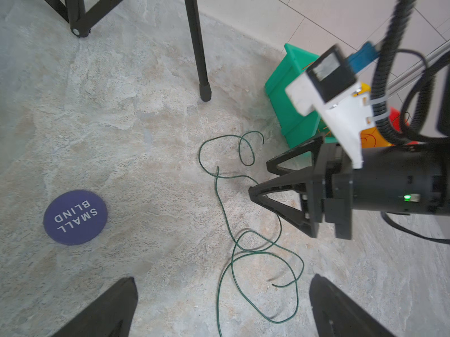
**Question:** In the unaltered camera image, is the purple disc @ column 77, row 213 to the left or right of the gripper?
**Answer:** left

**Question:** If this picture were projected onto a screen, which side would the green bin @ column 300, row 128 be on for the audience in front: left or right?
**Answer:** right

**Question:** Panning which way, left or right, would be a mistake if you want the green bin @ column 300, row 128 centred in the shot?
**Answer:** left

